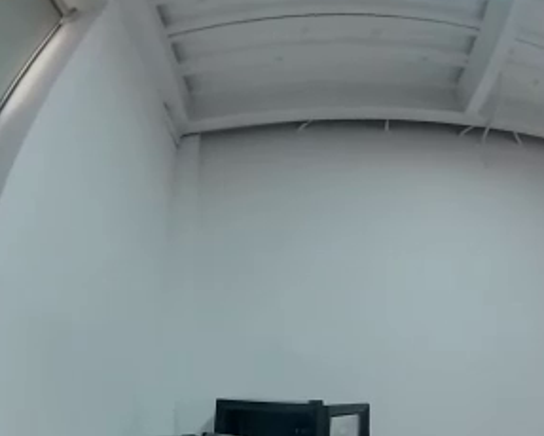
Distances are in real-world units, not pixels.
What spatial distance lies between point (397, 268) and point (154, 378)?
1.407 m

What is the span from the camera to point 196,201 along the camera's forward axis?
1.780 metres

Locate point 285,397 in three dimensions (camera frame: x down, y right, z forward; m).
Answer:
(0.827, 0.098, 1.191)

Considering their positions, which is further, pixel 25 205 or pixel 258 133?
pixel 258 133

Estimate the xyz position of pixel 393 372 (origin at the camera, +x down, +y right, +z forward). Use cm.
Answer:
(69.5, 61.5, 124.0)

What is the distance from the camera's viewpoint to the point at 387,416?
1.132m

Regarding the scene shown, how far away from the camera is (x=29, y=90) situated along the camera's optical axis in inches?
29.94

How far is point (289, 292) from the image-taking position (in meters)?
1.469

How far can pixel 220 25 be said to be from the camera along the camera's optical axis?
158.7 cm

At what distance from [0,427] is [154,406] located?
0.907 meters

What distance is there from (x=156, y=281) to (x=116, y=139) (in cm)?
74.0

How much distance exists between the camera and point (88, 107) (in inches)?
36.59

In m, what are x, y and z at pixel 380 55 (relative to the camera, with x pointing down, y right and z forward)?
(-1.015, 0.693, 1.782)

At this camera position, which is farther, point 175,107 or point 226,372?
point 175,107

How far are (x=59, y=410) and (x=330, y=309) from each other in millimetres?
1259

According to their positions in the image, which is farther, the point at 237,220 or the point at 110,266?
the point at 237,220

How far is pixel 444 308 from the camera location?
1.395m

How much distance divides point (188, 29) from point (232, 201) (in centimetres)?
106.9

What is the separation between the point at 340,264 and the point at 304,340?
44.7cm

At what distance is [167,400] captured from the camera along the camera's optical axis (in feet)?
3.769

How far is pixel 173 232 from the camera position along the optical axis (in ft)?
5.381

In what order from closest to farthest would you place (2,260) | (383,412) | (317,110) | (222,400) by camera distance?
1. (2,260)
2. (222,400)
3. (383,412)
4. (317,110)

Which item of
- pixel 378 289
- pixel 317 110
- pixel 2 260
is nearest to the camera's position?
pixel 2 260
